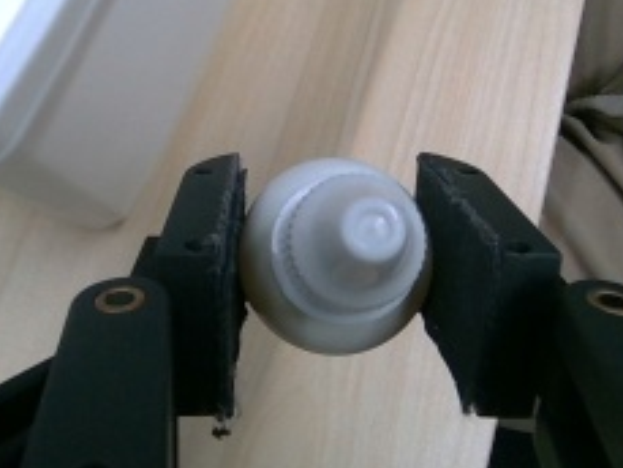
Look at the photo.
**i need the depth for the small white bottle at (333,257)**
Roughly 81 millimetres.

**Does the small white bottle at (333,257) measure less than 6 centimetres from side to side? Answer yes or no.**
Yes.

